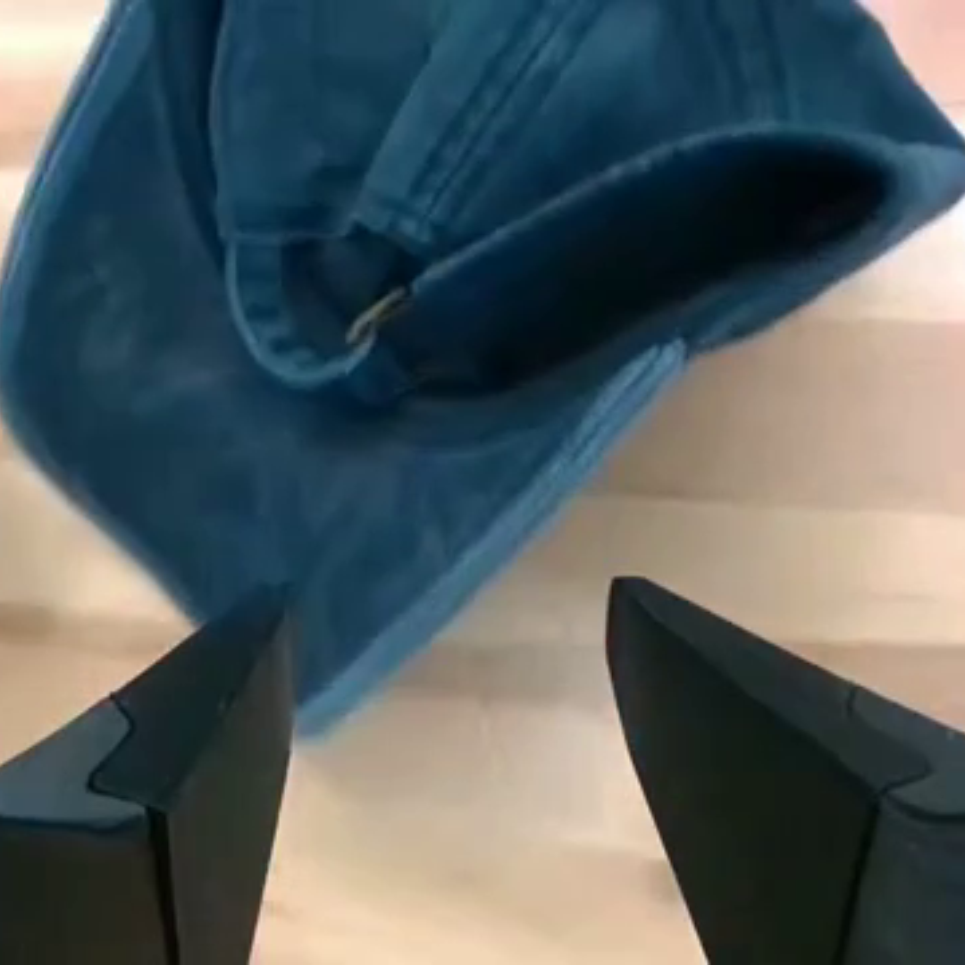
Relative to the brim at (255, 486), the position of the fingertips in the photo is lower.
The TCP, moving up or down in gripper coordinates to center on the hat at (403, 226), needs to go 0.039 m up.
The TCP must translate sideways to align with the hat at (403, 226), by 0.007 m left.
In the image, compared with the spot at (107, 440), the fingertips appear lower.
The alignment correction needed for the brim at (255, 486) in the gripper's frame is 0.045 m left and 0.029 m down.
